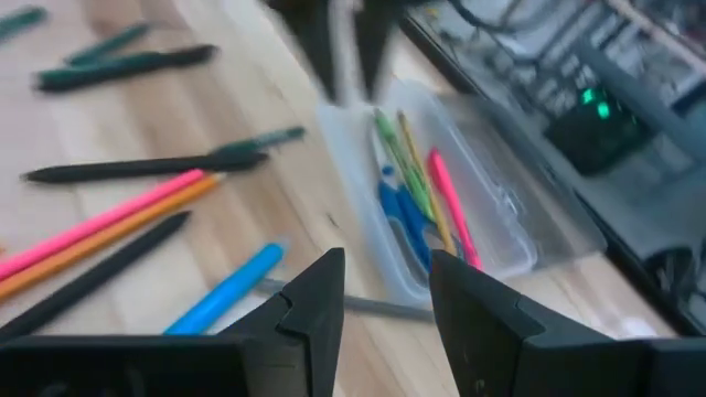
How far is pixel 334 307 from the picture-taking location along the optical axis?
83 mm

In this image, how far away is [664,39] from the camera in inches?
86.59

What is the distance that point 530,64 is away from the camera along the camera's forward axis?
305.5 centimetres

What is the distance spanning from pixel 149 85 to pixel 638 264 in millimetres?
511

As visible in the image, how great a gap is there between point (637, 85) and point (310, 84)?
9.377ft

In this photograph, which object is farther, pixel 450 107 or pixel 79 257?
pixel 450 107

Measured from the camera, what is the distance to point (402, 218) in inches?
11.42

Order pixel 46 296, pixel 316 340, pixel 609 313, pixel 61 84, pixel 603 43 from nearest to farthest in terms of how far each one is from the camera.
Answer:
pixel 316 340 → pixel 46 296 → pixel 61 84 → pixel 609 313 → pixel 603 43

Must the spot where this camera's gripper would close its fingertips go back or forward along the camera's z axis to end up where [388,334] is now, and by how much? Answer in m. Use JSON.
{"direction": "forward", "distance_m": 0.128}

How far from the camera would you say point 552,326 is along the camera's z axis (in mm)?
61

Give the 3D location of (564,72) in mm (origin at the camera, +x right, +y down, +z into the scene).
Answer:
(1670, -1023, 2810)

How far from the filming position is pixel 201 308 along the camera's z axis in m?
0.191

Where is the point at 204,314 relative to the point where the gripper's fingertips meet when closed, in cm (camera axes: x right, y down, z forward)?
(-9.0, 4.2, 8.0)

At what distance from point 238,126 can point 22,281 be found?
0.560ft

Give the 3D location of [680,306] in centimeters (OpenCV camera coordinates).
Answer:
(34.0, 10.9, 36.8)

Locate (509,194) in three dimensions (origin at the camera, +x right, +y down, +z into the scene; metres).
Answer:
(0.169, -0.007, 0.388)

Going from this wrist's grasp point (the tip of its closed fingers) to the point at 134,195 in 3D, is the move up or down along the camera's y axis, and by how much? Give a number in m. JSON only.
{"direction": "up", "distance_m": 0.022}

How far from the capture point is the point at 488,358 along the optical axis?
6.9 cm

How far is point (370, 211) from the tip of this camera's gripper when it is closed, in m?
0.156

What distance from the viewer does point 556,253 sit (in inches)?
14.04

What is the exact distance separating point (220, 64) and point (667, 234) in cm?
324.1

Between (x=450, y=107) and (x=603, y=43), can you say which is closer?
(x=450, y=107)

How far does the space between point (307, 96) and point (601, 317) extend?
35.2 centimetres

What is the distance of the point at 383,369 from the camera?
0.726 ft

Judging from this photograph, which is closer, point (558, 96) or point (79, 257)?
point (79, 257)

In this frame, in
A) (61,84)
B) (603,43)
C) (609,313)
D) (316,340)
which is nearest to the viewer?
(316,340)

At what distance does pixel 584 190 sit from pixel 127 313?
9.190 feet
